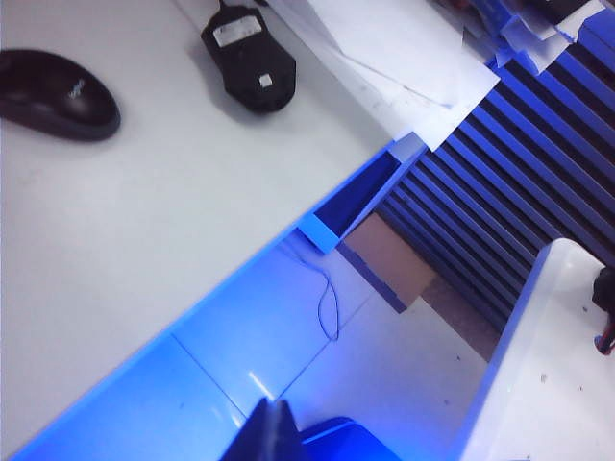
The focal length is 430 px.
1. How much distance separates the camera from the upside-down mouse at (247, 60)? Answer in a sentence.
The camera sees the upside-down mouse at (247, 60) at a depth of 39.9 centimetres.
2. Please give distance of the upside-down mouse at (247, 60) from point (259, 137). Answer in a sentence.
The distance from the upside-down mouse at (247, 60) to point (259, 137) is 6.9 centimetres.
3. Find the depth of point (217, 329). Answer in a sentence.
The camera is separated from point (217, 329) by 106.3 centimetres.
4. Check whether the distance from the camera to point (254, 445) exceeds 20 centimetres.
No
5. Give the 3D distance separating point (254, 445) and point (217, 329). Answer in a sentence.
The segment joining point (254, 445) and point (217, 329) has a length of 102.8 centimetres.
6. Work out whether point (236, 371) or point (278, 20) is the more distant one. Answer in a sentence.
Comparing how far point (236, 371) and point (278, 20) are from the camera, the farther is point (236, 371).
